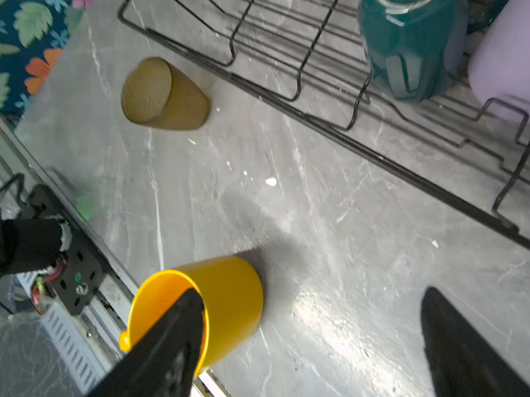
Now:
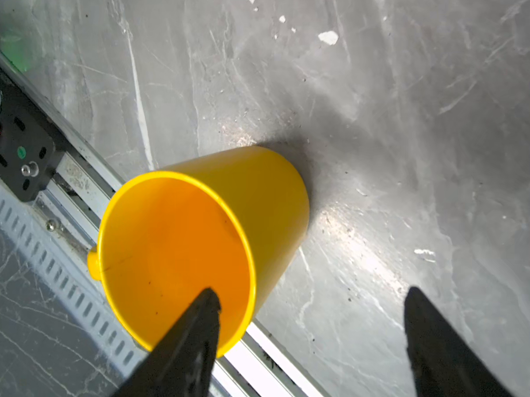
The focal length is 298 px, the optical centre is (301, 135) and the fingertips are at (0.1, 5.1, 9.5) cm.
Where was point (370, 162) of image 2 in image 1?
[300, 259]
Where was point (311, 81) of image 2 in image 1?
[263, 209]
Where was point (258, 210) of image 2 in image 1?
[228, 300]
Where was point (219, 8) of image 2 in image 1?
[210, 169]
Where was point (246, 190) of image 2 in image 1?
[221, 284]
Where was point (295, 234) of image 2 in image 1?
[253, 319]
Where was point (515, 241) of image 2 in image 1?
[394, 305]
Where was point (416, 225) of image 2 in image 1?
[333, 302]
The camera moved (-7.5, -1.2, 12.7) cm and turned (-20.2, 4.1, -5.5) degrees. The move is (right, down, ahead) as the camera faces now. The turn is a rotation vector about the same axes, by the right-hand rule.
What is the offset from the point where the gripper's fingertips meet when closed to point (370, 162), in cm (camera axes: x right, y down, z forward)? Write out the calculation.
Same point in image 1: (300, 259)
Lens distortion: small
With the camera's turn undone = (300, 259) rotated by (20.2, -4.1, 5.5) degrees = (273, 146)
Disparity in x = 273 - 370 = -97 px
Pixels from centre = 273 - 301 = -28 px
Depth = (focal length * move right - pixels from centre * move ahead) / disparity = (298 * (-7.5) - (-28) * 12.7) / (-97) = (-2235 - (-355.6)) / (-97) = -1879.4 / (-97) = 19.4 cm
Right of the camera ~ 4.5 cm
Down from the camera ~ 1.6 cm
Offset = (right, down, depth) - fingertips = (4.5, 1.6, 19.4) - (0.1, 5.1, 9.5) = (4.4, -3.5, 9.9) cm
Would closing now pinch that exact spot? no
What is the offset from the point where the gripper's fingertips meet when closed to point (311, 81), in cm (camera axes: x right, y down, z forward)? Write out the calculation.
Same point in image 1: (263, 209)
Lens distortion: small
With the camera's turn undone = (263, 209) rotated by (20.2, -4.1, 5.5) degrees = (240, 98)
Disparity in x = 240 - 311 = -71 px
Pixels from centre = 240 - 301 = -61 px
Depth = (focal length * move right - pixels from centre * move ahead) / disparity = (298 * (-7.5) - (-61) * 12.7) / (-71) = (-2235 - (-774.7)) / (-71) = -1460.3 / (-71) = 20.6 cm
Right of the camera ~ 0.7 cm
Down from the camera ~ -3.5 cm
Offset = (right, down, depth) - fingertips = (0.7, -3.5, 20.6) - (0.1, 5.1, 9.5) = (0.6, -8.6, 11.1) cm
Would closing now pinch that exact spot? no
